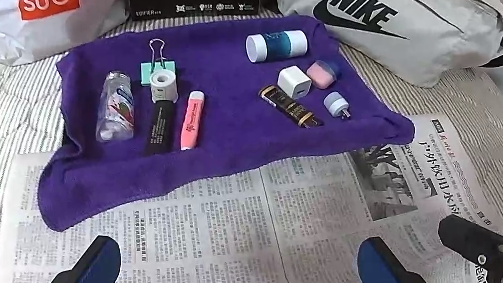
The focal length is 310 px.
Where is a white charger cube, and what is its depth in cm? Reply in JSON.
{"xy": [293, 83], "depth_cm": 32.9}
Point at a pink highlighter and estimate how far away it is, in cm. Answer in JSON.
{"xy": [193, 120], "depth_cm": 30.3}
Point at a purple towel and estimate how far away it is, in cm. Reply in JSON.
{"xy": [224, 152], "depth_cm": 26.2}
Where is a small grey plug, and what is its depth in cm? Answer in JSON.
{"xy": [335, 104], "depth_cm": 31.9}
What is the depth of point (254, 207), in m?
0.270
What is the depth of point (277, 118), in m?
0.327
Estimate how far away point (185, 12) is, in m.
0.440
